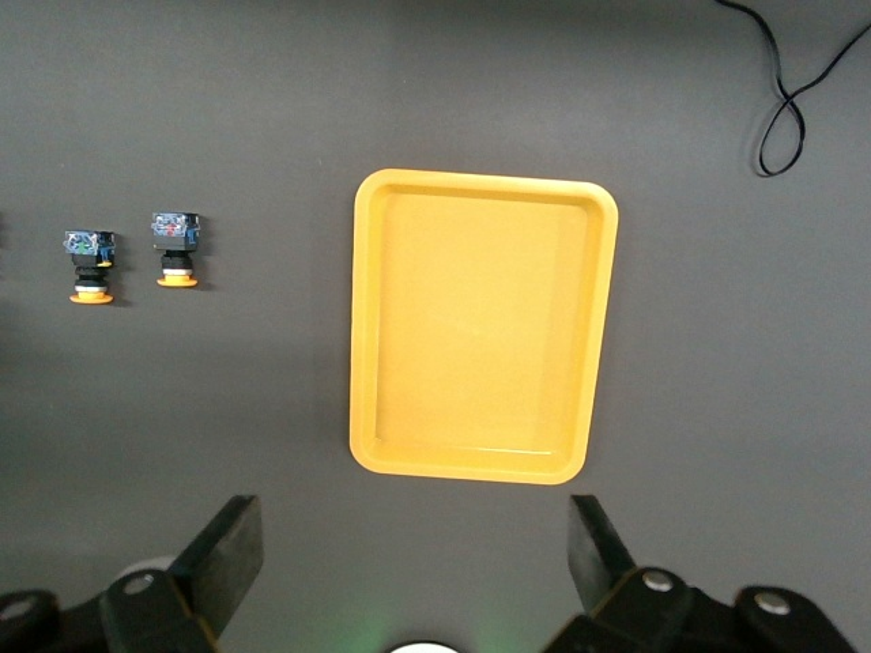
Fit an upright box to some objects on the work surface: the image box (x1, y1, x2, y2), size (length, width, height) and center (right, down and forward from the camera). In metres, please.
yellow plastic tray: [350, 170, 618, 484], [0.331, 0.264, 0.028], [0.044, 0.009, 0.575] m

